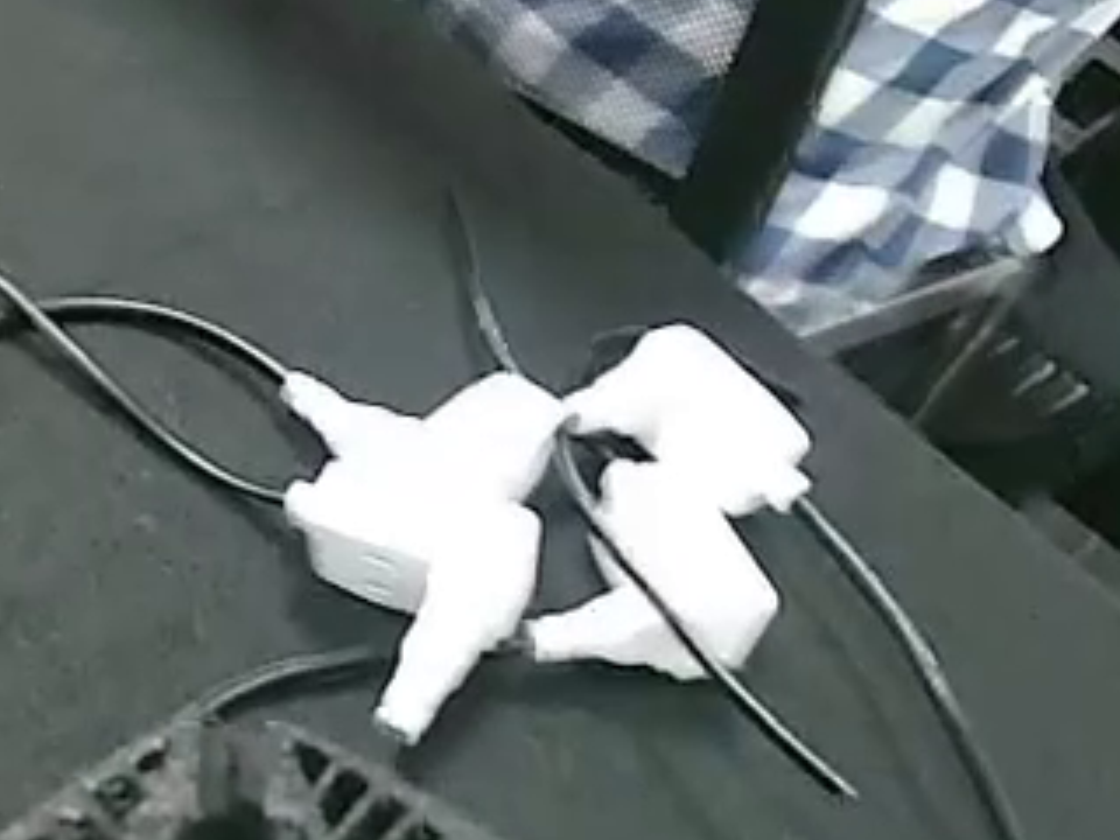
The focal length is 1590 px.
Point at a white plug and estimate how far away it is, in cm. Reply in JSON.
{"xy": [684, 397], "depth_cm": 42.4}
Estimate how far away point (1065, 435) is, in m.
1.003
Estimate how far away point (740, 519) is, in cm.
43.4
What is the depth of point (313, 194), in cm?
46.5
